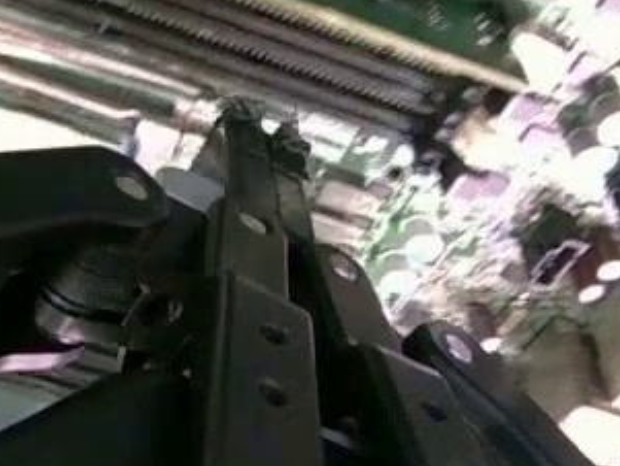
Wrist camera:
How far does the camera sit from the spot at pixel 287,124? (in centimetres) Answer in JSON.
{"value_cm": 17.0}
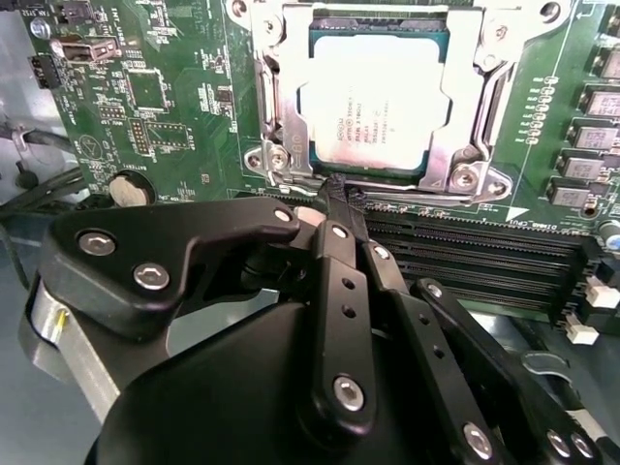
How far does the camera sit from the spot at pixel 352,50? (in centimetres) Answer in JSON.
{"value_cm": 11.9}
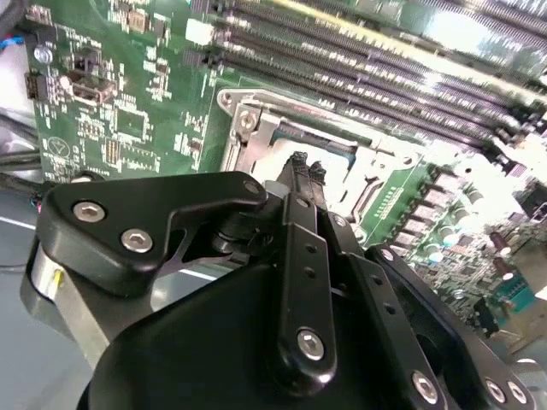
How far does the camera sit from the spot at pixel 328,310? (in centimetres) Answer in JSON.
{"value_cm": 7.3}
